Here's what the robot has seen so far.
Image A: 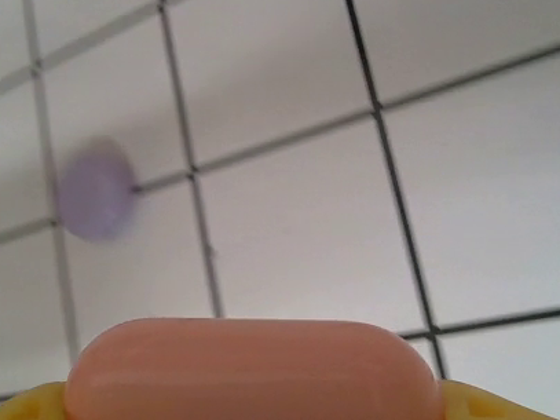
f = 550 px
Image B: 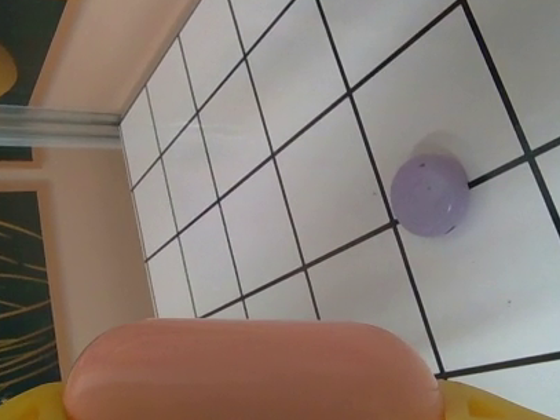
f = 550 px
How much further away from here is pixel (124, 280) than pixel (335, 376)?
Pixel (124, 280) is 65.0 centimeters farther back.

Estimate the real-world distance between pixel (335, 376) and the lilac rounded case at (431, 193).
It comes to 25.6 centimeters.

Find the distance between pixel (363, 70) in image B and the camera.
It's about 38.2 centimeters away.

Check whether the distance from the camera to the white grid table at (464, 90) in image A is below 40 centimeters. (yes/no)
yes

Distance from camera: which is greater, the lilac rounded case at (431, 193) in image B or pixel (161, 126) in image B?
Pixel (161, 126) in image B is the more distant one.

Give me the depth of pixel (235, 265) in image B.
52.3 centimeters, roughly.

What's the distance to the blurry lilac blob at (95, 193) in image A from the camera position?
Looks like 28.5 centimeters.

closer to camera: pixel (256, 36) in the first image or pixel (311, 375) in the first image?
Pixel (311, 375) in the first image is in front.

